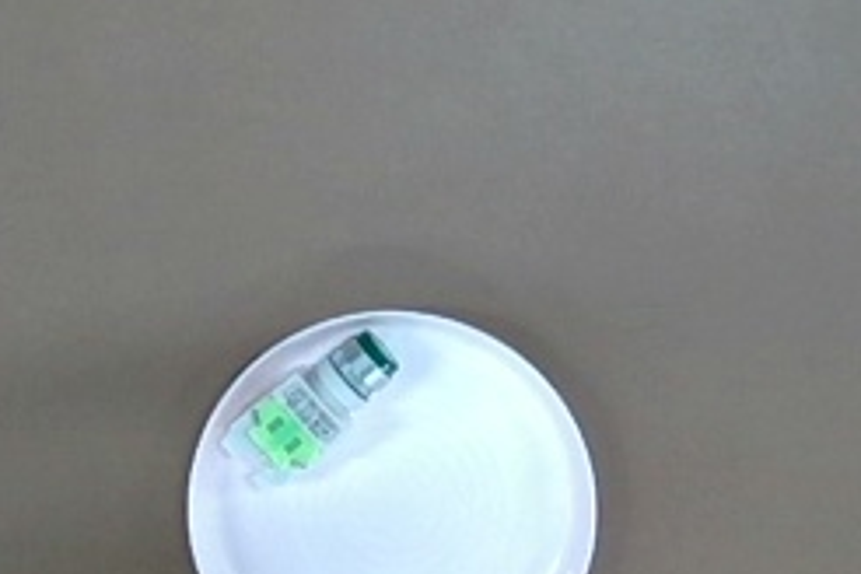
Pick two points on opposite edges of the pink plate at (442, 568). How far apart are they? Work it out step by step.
Actual size ≈ 18.6 cm
Opposite edges: (187, 511), (596, 511)
Apparent size = 596 - 187 = 409 px
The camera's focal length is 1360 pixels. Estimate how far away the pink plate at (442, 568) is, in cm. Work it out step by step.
Distance = focal length · actual size / apparent size = 1360 · 18.6 / 409 = 61.8 cm
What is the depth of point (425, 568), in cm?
63.0
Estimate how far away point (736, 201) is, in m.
0.610
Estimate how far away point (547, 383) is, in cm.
60.7
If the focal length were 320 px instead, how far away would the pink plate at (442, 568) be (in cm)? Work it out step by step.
Distance = focal length · actual size / apparent size = 320 · 18.6 / 409 = 14.6 cm
